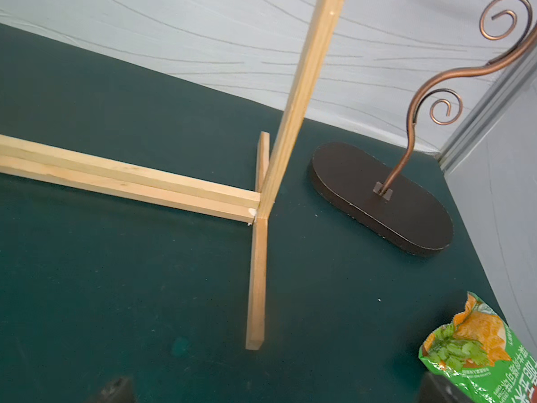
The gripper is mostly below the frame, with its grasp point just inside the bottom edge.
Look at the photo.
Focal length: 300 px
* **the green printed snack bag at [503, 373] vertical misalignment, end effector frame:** 0.16 meters down
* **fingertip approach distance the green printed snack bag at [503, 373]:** 0.14 meters
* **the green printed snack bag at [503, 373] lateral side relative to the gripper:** Right
